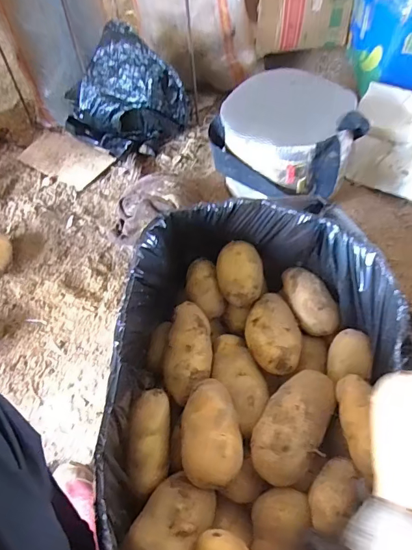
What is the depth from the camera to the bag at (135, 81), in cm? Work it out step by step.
Opposite edges: (135, 31), (75, 136)
Actual size across the line of sight: about 27.6 cm
Apparent size = sqrt((135 - 75)^2 + (136 - 31)^2) = 121 px
Focal length: about 410 px
Distance = focal length * actual size / apparent size = 410 * 27.6 / 121 = 93.5 cm
